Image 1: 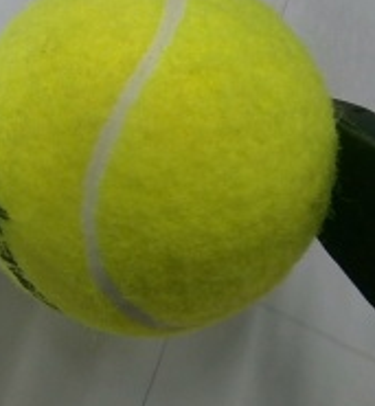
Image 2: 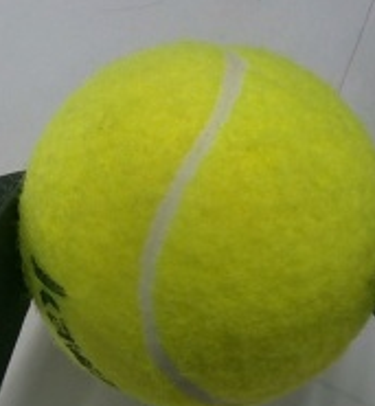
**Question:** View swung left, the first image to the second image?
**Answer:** yes

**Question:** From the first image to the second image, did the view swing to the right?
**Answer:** no

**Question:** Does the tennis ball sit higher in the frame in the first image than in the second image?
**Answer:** yes

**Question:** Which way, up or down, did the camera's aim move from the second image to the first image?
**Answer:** down

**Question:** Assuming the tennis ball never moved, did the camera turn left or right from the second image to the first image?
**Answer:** right

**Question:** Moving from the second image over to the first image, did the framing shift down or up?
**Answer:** down

